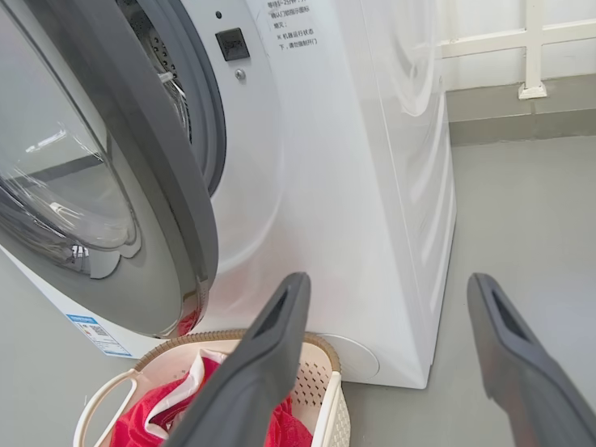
Between point (496, 269) and point (298, 56), the lens is nearest to point (298, 56).
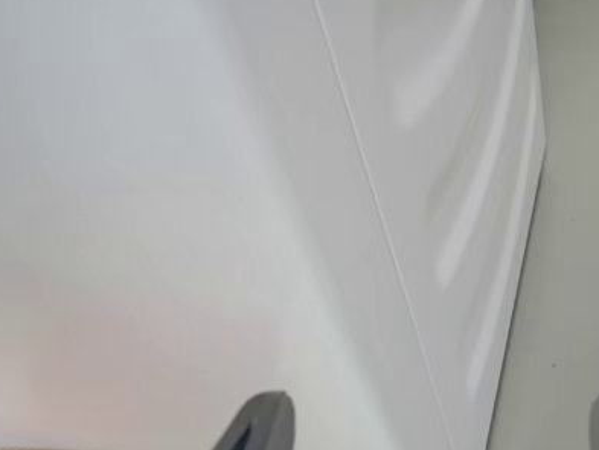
Between point (555, 362) and point (339, 267), the lens is nearest to point (339, 267).
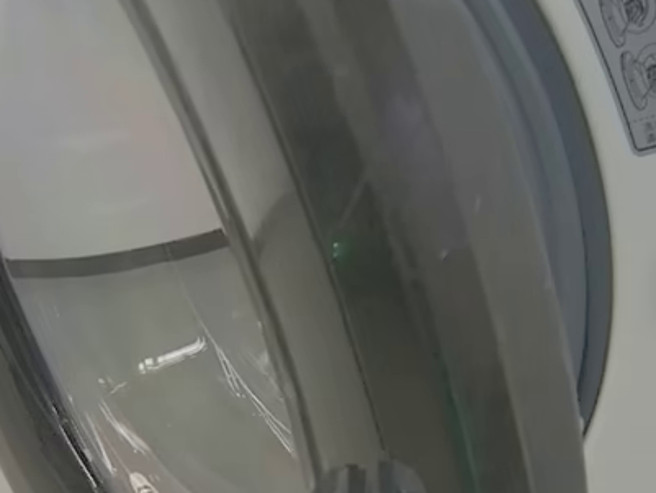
Between point (591, 51) and point (455, 449), the lens is nearest to point (455, 449).
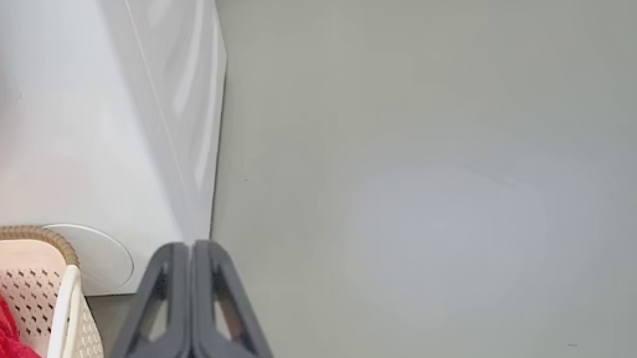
Between point (384, 303) and point (365, 141), the lens is nearest to point (384, 303).
